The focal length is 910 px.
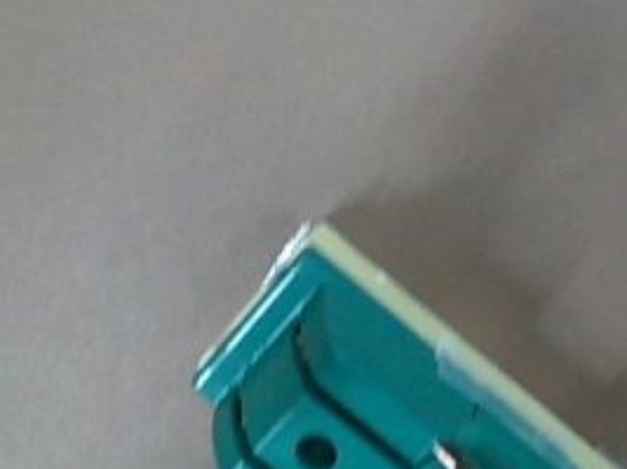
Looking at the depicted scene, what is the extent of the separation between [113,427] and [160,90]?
94 mm

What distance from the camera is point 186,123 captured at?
22.6cm

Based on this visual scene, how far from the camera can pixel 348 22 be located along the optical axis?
0.687 ft

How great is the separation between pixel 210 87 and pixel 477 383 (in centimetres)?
9.5

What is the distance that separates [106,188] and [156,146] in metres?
0.018

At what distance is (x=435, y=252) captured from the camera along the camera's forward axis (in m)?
0.220

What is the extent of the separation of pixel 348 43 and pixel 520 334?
8.2 centimetres

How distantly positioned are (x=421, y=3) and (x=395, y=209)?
0.162ft

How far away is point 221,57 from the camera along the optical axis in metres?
0.219

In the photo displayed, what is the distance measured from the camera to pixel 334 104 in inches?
8.49

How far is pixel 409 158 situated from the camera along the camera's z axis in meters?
0.215

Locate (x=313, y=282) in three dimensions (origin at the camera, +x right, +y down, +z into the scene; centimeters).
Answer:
(0.1, 1.0, 20.4)

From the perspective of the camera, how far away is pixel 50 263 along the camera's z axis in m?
0.246

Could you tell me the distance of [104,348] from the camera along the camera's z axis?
249mm

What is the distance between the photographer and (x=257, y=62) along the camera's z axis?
0.713 feet

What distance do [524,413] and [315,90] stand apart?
91 mm

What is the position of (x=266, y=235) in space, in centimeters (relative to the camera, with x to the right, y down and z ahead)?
(-1.1, 0.0, 22.9)

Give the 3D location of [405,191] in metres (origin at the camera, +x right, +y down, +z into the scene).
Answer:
(0.022, -0.011, 0.218)
